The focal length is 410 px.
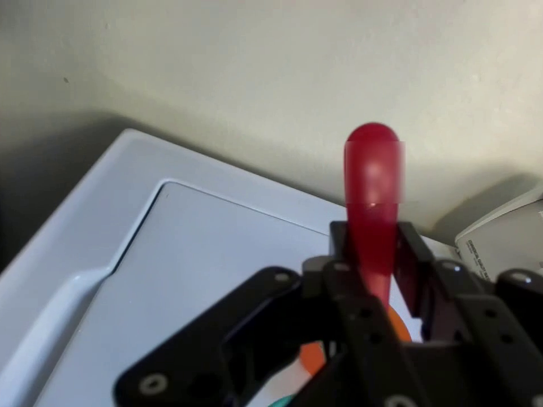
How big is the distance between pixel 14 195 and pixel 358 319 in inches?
32.39

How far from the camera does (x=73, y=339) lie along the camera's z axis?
352mm

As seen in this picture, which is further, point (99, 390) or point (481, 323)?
point (99, 390)

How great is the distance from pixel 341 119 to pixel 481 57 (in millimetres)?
219

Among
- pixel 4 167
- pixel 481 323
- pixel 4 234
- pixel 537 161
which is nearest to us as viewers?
pixel 481 323

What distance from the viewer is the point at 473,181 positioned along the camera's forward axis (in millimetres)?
713

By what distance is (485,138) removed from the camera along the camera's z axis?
0.662 m

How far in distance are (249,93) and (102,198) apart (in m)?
0.273

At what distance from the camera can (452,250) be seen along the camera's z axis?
689 millimetres

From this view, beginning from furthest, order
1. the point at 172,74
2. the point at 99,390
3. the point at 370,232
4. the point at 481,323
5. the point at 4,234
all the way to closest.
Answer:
the point at 4,234, the point at 172,74, the point at 99,390, the point at 370,232, the point at 481,323

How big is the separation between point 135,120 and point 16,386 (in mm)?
443

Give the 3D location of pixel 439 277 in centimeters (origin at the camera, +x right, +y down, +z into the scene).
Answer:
(4.9, 2.2, 11.9)

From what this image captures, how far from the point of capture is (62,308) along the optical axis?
37.4 centimetres

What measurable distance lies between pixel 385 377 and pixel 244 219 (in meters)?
0.481

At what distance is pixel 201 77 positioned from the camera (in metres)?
0.623

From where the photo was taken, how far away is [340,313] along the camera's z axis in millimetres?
96

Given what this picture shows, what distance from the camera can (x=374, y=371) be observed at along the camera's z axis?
76 mm

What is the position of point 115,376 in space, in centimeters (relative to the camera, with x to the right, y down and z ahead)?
(-12.4, 13.9, 33.9)

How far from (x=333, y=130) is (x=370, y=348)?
60.6 cm

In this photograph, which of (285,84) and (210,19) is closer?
(210,19)

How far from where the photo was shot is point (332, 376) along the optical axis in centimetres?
8.6

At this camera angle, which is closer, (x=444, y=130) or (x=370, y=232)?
(x=370, y=232)

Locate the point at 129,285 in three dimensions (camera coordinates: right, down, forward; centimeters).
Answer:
(-13.7, 8.0, 41.1)
